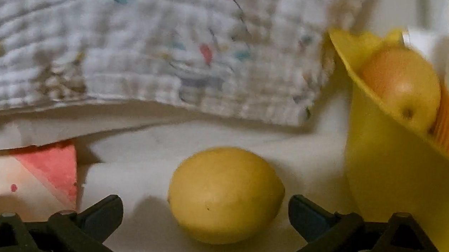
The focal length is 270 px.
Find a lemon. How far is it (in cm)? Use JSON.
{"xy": [227, 193], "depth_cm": 12.6}
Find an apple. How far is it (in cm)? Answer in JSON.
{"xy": [399, 75], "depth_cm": 11.0}
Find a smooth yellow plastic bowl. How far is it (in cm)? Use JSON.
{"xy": [397, 170], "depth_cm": 9.6}
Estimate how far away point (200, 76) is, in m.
0.14
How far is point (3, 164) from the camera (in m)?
0.17
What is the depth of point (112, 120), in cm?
17.5
